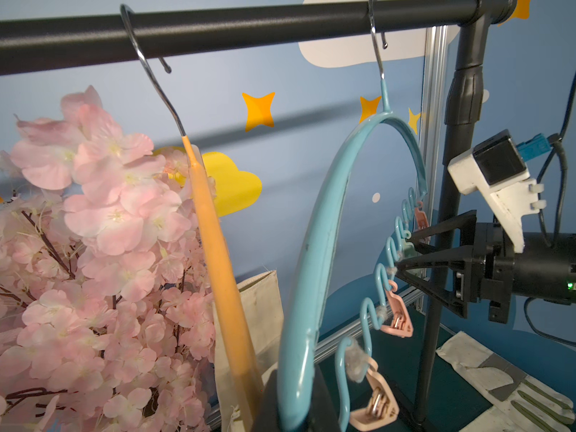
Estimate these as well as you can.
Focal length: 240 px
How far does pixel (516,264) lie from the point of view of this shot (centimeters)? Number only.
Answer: 19.7
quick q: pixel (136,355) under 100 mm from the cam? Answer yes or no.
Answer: No
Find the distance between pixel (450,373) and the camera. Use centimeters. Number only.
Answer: 57.8
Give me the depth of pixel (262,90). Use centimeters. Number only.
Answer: 41.9
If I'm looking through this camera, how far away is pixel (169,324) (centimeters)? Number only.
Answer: 30.9
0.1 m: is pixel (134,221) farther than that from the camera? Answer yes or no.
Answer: Yes
